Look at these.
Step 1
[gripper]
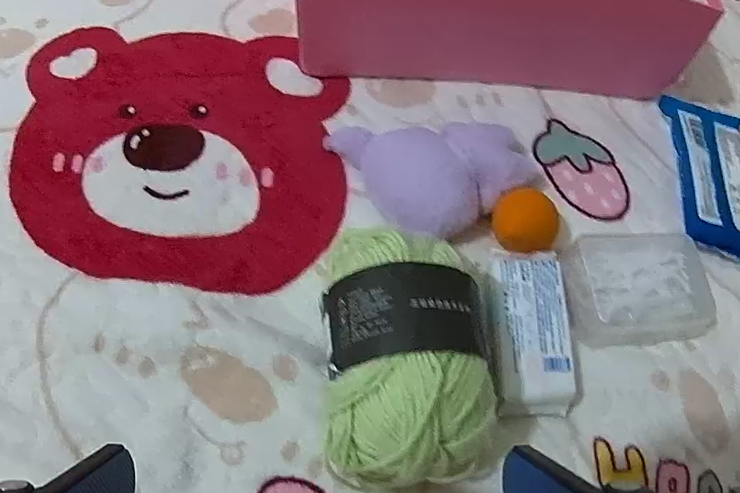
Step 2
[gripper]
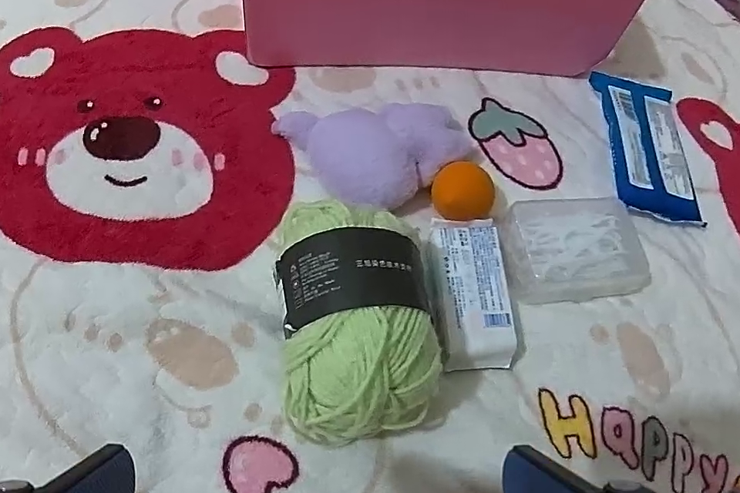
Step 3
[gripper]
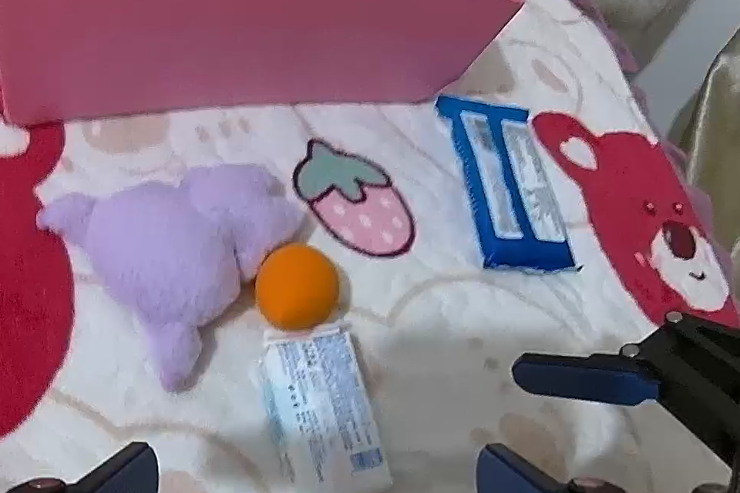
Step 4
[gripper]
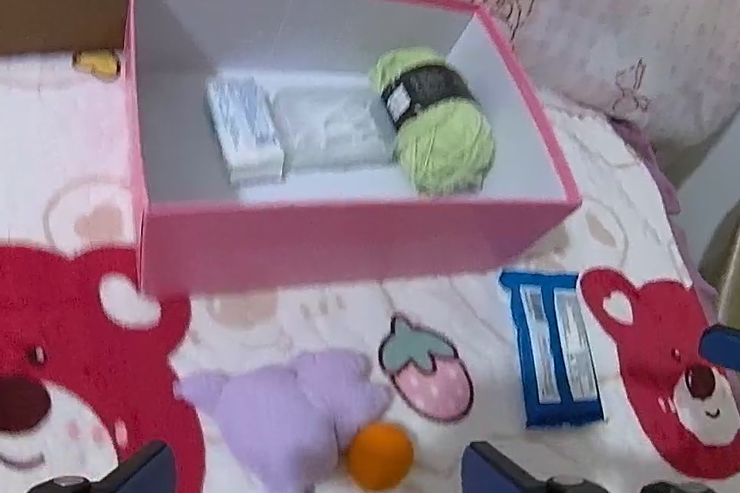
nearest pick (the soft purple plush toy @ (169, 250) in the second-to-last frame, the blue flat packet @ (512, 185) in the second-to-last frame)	soft purple plush toy
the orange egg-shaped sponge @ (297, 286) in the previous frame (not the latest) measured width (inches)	1.6
